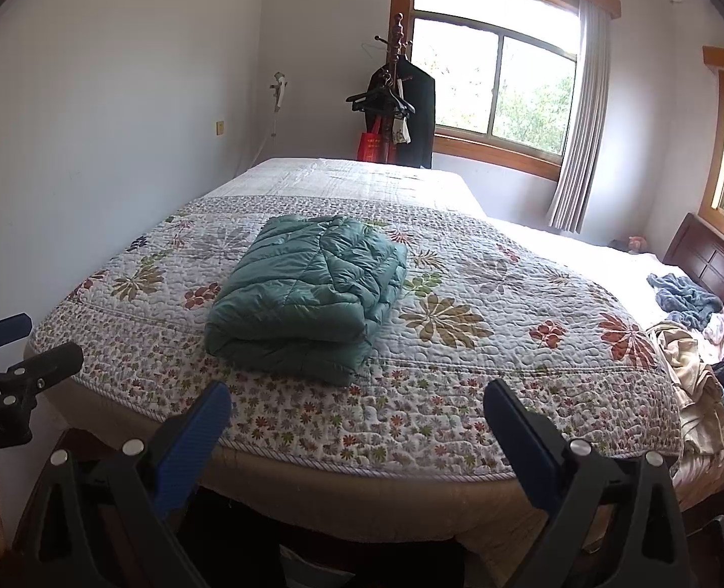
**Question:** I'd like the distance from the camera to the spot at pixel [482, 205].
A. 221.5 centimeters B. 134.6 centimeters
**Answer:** A

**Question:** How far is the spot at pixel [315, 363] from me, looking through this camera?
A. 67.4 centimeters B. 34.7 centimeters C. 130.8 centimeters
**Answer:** B

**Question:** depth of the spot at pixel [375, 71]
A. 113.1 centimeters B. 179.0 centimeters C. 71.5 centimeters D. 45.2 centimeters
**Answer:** B

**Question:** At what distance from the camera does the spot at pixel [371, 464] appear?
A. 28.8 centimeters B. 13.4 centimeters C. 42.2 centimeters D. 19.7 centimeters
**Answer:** A

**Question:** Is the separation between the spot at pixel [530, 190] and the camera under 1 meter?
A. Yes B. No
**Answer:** B

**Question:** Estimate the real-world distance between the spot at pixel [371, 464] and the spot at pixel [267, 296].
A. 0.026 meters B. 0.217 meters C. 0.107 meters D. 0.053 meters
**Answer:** B

